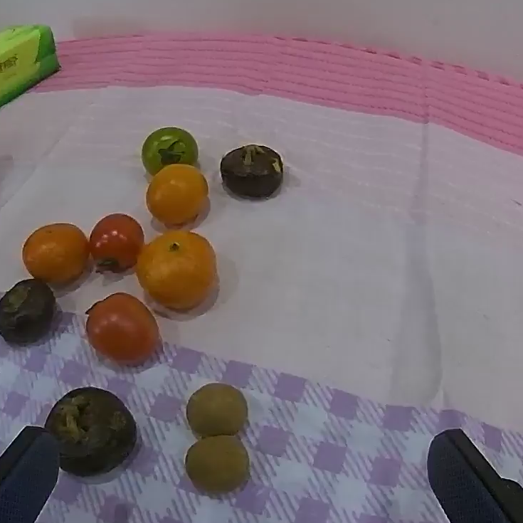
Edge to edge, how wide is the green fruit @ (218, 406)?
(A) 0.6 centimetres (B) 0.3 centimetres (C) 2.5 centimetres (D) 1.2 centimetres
C
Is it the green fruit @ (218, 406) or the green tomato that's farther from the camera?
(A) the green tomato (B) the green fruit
A
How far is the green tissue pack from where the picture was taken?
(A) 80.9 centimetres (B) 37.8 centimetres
B
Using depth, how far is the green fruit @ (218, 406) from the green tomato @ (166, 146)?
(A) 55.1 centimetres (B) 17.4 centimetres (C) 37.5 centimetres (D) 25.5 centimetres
B
